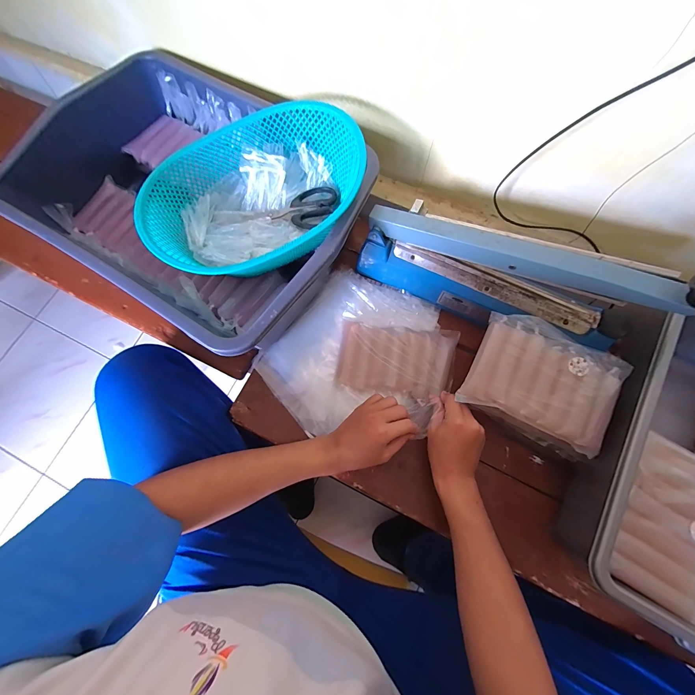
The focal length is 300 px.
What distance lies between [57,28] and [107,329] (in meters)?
0.656

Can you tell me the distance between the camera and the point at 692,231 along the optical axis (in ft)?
1.325

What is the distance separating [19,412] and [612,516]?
1.220m

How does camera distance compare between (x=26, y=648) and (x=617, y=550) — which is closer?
(x=26, y=648)

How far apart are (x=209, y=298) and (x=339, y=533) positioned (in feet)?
1.925

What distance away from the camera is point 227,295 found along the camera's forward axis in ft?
1.531

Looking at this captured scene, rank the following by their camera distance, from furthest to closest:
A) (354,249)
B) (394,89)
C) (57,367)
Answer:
1. (57,367)
2. (394,89)
3. (354,249)

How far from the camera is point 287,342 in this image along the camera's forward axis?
1.682ft

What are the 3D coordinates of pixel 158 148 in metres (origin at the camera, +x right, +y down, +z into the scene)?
(-0.351, -0.371, 0.566)

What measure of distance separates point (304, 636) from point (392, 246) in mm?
473

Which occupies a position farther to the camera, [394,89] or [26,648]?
[394,89]

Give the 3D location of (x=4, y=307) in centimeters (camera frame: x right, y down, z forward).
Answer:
(-98.6, -11.4, 87.4)

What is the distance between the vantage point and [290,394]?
494mm

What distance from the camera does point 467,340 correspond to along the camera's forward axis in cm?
49.9

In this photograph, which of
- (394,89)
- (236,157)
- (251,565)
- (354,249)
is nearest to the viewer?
(251,565)

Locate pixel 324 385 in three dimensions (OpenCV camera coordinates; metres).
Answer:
(-0.039, 0.062, 0.500)

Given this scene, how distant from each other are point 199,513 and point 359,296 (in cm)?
38.3

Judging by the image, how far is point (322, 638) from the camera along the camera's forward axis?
28.4 centimetres

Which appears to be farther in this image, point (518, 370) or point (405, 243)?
point (405, 243)

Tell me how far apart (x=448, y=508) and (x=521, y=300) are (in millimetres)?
306

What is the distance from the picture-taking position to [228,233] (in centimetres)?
45.1

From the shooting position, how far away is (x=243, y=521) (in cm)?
43.8

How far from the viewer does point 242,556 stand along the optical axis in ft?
1.389
